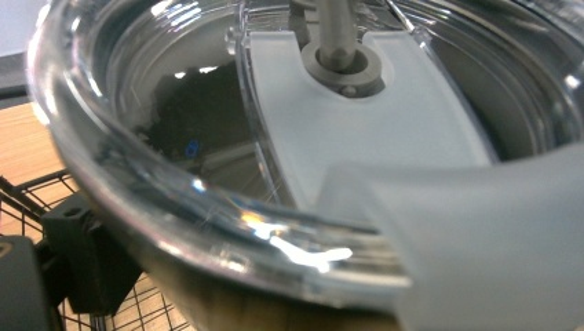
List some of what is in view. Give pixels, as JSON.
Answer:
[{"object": "clear slider lid", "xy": [358, 138]}]

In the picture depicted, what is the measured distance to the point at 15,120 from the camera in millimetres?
261

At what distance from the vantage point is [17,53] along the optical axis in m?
1.332

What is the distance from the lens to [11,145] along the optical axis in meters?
0.243

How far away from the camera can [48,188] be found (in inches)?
8.59

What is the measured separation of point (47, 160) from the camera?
0.234 meters

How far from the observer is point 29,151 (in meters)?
0.240

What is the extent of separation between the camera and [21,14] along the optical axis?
125.0 centimetres

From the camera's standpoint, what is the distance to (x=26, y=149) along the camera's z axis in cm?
24.0
